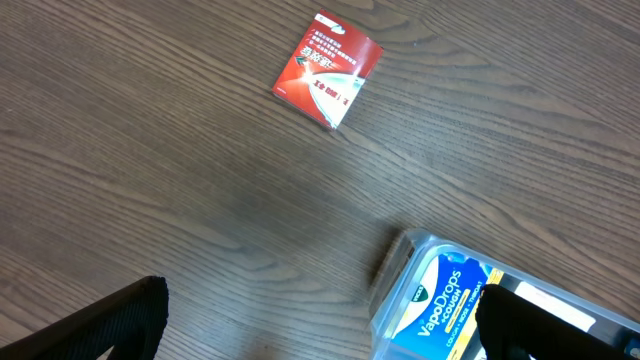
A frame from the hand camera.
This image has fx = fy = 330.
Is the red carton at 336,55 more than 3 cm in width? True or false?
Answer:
true
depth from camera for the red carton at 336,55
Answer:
I'd estimate 293 mm.
